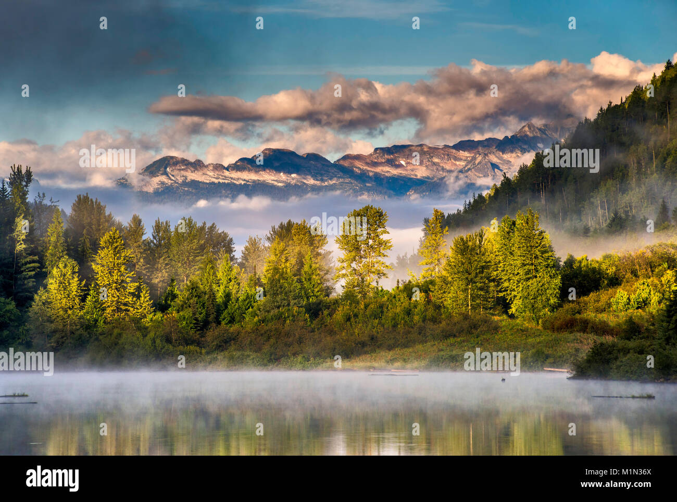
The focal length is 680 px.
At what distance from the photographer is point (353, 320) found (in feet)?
216

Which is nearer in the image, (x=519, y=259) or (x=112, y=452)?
(x=112, y=452)

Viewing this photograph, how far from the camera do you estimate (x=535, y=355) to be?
49.9m

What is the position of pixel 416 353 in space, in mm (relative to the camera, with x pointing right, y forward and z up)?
(6502, 56688, -8590)

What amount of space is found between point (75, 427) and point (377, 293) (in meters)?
52.5

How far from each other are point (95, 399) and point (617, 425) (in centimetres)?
2468

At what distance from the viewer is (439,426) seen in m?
22.7

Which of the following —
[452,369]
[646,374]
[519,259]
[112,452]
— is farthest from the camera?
[519,259]

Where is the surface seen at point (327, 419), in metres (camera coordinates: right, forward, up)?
(-0.39, 24.84, -6.19)

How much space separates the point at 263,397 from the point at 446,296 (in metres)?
35.3

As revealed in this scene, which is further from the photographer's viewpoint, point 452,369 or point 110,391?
point 452,369

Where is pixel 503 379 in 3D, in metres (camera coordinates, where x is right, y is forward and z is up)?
(10.01, 41.22, -7.80)

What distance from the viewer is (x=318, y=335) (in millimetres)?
62781

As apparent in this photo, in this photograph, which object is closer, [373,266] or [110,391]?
[110,391]

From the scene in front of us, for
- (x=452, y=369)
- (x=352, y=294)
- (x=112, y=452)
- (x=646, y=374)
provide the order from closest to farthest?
(x=112, y=452) → (x=646, y=374) → (x=452, y=369) → (x=352, y=294)

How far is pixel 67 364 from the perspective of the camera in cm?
6400

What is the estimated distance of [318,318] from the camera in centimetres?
6862

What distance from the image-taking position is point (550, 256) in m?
61.9

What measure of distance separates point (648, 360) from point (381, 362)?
24597 mm

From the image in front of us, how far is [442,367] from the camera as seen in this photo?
5350 centimetres

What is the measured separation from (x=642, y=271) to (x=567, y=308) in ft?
32.4

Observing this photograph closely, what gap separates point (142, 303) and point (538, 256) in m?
41.5

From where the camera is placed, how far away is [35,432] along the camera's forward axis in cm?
2272
